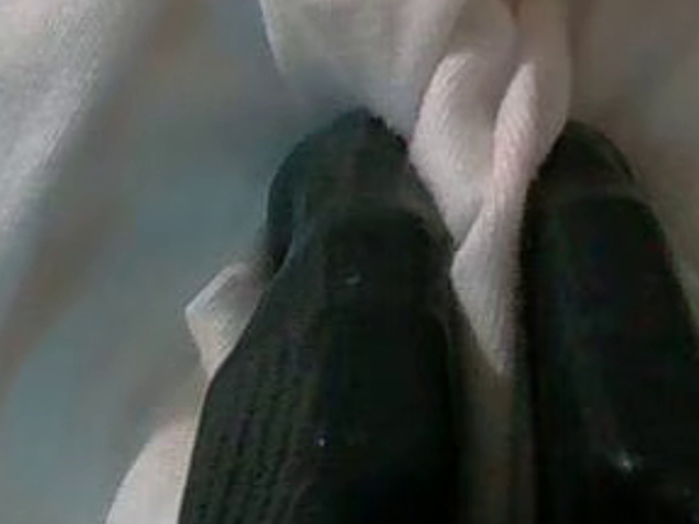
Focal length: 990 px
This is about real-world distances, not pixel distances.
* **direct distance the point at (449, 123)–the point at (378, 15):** 0.01 m
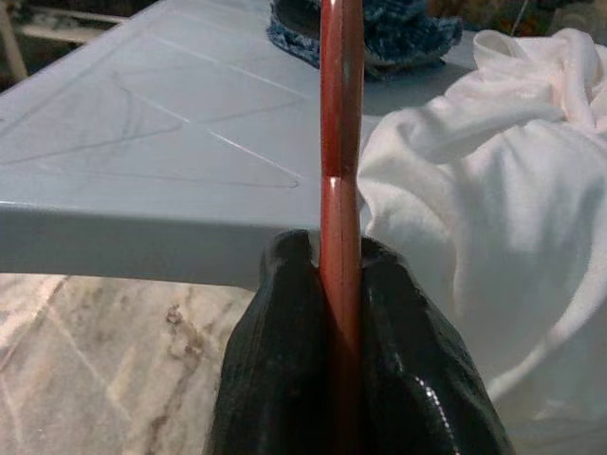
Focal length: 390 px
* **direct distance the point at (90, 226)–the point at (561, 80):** 0.32 m
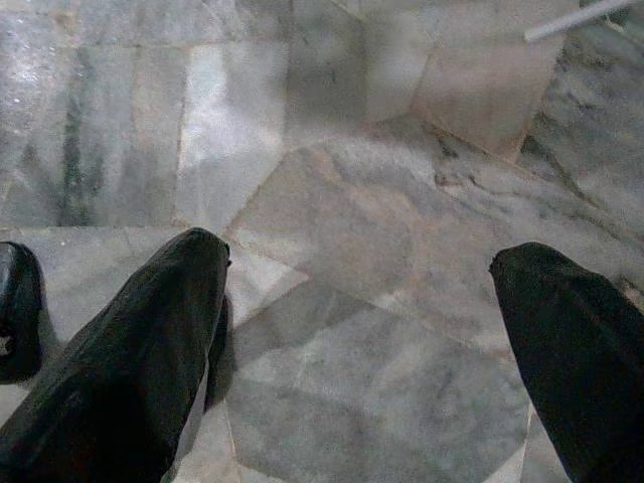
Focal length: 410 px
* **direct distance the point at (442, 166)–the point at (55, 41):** 0.60 m
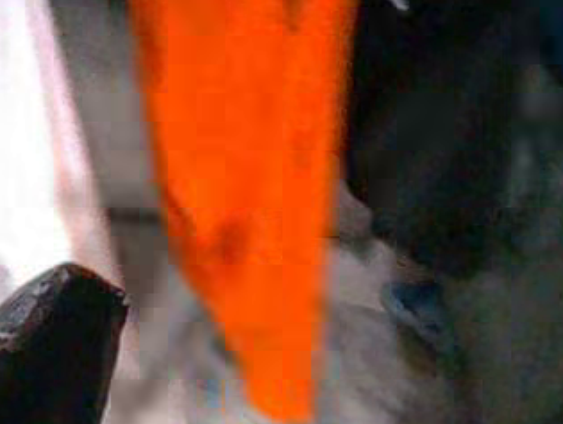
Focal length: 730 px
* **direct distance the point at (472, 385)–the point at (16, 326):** 0.95 m
